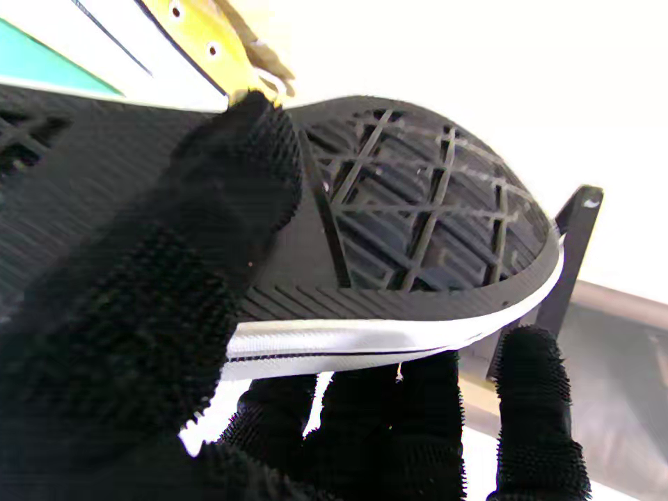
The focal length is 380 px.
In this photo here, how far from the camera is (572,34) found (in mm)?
156

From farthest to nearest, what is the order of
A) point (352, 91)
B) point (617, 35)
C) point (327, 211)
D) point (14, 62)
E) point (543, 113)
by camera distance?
point (14, 62) > point (352, 91) > point (543, 113) > point (617, 35) > point (327, 211)

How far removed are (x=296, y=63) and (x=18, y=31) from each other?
0.978 feet

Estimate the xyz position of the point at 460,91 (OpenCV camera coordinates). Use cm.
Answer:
(7.0, -8.8, 21.5)

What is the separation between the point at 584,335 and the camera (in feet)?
1.428

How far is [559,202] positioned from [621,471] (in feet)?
1.039

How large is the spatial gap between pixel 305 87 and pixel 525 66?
5.74 inches

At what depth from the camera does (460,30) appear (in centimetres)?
17.6

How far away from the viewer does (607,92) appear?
0.581 ft

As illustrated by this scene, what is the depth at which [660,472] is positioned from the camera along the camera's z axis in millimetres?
384

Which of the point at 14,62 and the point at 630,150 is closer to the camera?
the point at 630,150

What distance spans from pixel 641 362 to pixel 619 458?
105mm

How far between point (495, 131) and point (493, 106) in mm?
24

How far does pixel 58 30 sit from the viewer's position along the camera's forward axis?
0.337m

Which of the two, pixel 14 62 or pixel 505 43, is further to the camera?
pixel 14 62

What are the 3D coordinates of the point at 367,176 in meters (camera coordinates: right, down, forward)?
(0.008, -0.018, 0.092)

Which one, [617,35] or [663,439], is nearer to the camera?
[617,35]

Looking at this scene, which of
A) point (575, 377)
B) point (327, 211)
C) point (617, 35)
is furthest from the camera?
point (575, 377)

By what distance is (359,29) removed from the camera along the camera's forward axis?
0.200 metres

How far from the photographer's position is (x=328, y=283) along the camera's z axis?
7.8 cm

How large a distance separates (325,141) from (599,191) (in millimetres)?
228

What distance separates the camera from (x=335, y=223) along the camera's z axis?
0.278 feet

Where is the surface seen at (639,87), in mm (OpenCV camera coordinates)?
(131, -70, 167)
